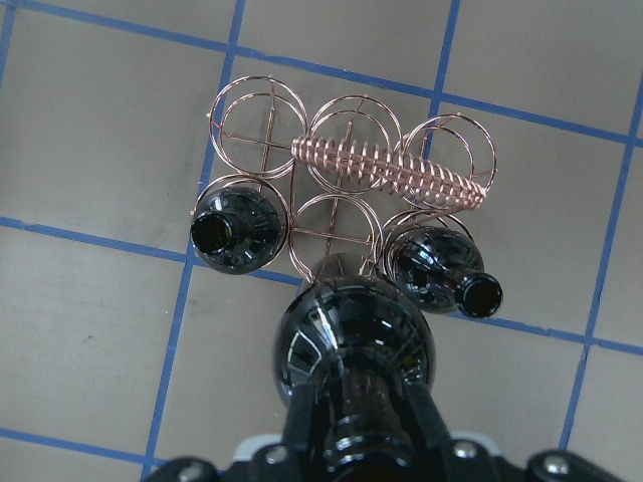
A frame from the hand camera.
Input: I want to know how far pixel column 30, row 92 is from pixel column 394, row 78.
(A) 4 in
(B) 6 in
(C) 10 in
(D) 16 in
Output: (D) 16 in
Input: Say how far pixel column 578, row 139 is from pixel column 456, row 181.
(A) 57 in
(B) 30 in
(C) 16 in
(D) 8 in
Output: (C) 16 in
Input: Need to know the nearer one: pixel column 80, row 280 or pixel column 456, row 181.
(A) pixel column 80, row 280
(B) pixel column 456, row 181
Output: (B) pixel column 456, row 181
